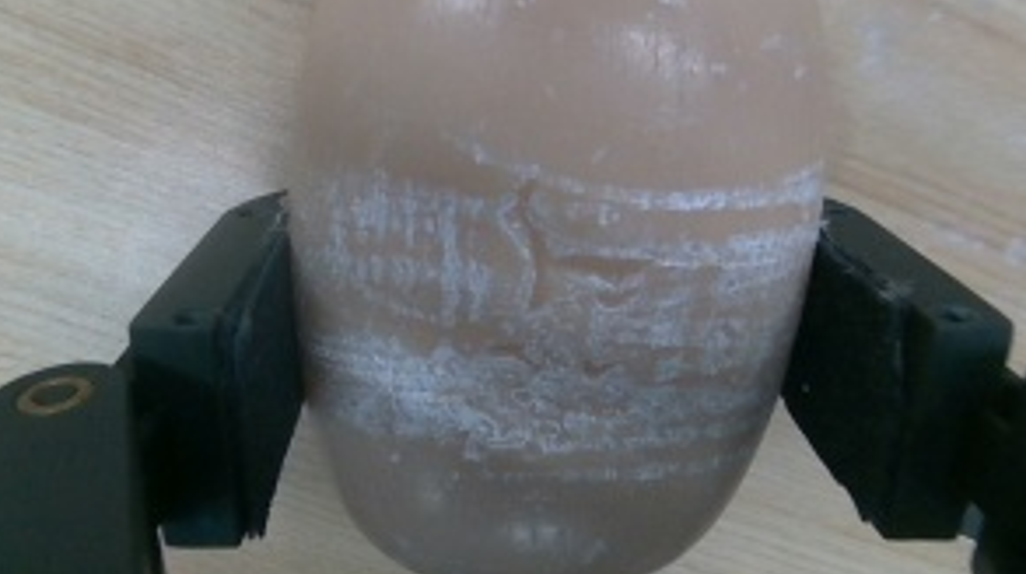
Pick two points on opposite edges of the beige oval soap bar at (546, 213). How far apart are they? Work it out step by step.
Actual size ≈ 5.3 cm
Edge pixels: (292, 213), (817, 213)
Apparent size = 817 − 292 = 525 px
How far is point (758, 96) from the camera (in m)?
0.070
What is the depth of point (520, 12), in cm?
6.6
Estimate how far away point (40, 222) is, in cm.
10.7
